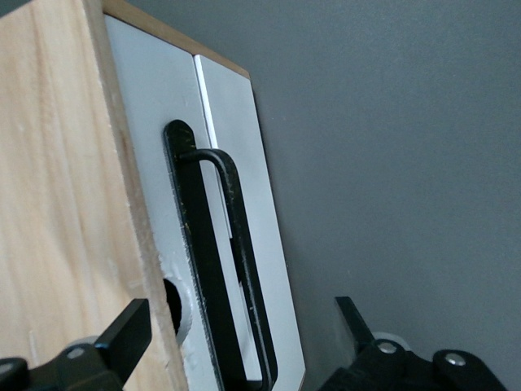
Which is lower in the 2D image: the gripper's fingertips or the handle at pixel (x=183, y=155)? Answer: the gripper's fingertips
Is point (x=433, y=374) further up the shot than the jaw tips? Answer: no
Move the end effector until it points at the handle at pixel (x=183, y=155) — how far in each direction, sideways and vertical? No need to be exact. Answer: 4 centimeters left; 9 centimeters up
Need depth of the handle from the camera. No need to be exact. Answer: 19 centimeters
